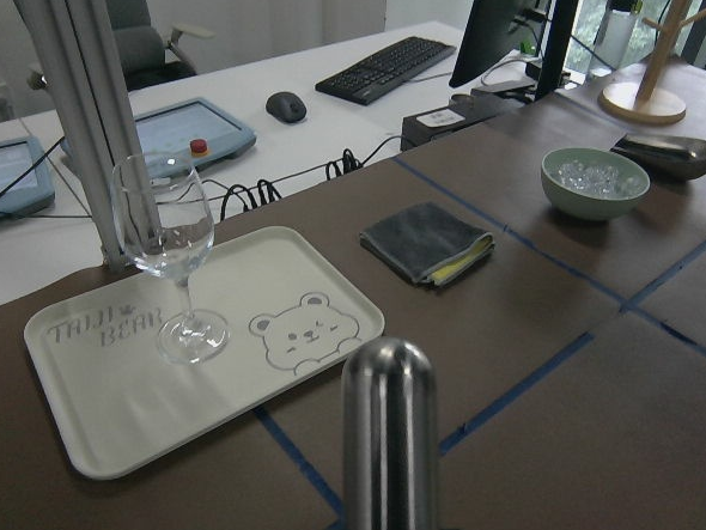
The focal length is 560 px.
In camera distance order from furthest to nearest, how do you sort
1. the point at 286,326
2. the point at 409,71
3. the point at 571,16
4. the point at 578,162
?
the point at 409,71, the point at 571,16, the point at 578,162, the point at 286,326

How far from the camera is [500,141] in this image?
1.050 m

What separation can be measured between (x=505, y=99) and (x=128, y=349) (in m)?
0.889

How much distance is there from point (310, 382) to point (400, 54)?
4.571 feet

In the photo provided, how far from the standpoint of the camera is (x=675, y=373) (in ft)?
1.948

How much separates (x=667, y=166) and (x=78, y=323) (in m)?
0.864

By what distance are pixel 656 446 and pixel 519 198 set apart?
1.479 feet

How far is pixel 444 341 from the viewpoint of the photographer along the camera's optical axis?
621 millimetres

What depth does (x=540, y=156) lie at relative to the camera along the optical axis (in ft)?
3.277

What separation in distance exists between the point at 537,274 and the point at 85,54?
1.857ft

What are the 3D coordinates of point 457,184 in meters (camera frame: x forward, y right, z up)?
(0.900, 0.169, 0.130)

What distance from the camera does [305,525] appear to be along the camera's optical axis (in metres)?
0.447

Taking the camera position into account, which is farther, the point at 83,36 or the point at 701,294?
the point at 701,294

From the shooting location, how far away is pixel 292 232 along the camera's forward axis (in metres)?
0.750

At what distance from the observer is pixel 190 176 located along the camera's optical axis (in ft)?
1.586

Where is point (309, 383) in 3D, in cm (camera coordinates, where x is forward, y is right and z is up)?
(56.7, -4.4, -12.1)

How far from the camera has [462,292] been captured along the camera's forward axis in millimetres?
688

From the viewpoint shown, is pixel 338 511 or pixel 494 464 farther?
pixel 494 464

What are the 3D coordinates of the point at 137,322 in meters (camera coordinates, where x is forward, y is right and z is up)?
(0.625, -0.243, -0.065)

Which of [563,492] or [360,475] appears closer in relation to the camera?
[360,475]

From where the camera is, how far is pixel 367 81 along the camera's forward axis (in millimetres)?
1510

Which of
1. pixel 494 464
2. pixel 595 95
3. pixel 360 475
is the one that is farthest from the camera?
pixel 595 95

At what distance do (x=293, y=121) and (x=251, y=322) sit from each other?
2.785 feet
